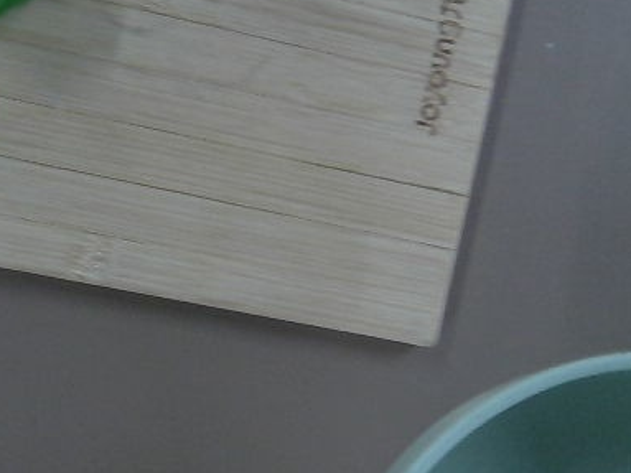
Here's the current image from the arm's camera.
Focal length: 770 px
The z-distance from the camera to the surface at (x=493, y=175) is 0.34 metres.
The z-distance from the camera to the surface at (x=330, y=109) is 0.32 metres.
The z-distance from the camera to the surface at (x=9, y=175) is 0.30 metres.
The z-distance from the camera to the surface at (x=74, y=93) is 0.31 metres.
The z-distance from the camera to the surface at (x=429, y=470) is 0.18 metres.
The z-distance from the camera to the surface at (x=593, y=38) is 0.35 metres.
